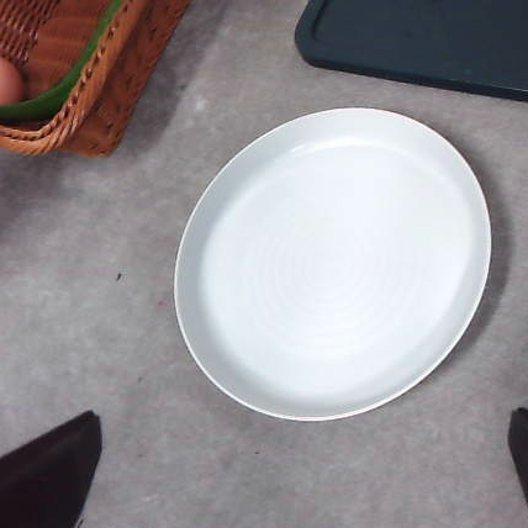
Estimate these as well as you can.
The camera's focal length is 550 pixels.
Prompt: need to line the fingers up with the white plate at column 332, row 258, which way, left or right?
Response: Right.

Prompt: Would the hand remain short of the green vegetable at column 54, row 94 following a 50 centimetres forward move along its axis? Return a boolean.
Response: False

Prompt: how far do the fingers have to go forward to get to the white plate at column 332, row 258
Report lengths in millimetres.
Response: 208 millimetres.

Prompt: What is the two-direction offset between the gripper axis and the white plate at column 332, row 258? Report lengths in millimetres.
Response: Right: 16 millimetres / down: 26 millimetres.

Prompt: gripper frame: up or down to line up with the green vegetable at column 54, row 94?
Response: Up.

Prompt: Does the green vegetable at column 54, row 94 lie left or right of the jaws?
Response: Left.

